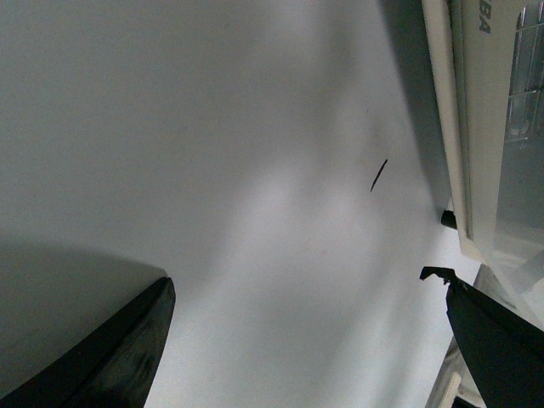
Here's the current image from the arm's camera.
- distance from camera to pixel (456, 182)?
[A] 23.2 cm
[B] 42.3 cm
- [A]
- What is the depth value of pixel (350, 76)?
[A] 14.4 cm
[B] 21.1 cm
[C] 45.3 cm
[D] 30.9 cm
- [A]
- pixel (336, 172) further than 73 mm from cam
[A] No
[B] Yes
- [B]
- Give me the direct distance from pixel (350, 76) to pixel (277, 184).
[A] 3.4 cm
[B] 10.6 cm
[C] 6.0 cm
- [C]
